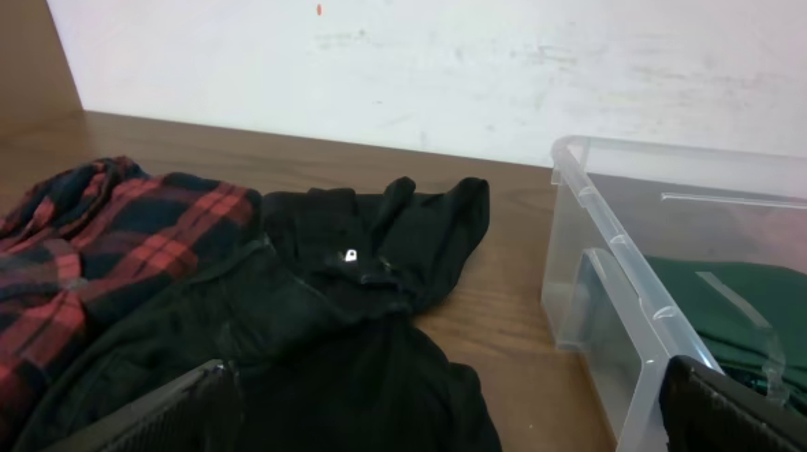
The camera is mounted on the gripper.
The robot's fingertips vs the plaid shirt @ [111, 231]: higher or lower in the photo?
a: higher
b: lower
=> b
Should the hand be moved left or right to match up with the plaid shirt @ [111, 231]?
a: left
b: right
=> a
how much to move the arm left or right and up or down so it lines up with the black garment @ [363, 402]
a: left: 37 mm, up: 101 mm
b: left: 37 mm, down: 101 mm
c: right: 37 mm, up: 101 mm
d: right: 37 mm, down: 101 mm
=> b
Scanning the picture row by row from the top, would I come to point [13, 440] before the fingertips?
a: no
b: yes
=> a
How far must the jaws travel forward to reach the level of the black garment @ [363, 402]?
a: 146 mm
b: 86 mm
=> b
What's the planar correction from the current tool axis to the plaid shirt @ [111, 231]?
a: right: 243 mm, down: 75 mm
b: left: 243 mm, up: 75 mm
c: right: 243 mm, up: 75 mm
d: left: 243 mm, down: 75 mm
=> d
